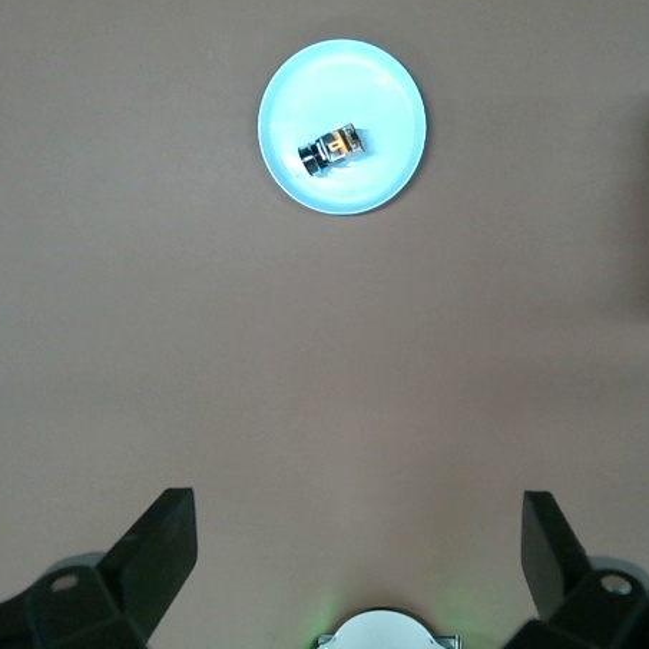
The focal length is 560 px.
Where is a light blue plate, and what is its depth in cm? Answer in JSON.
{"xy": [337, 83], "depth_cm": 60.8}
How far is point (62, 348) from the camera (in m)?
0.682
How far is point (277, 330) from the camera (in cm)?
66.5
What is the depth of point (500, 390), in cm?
66.3
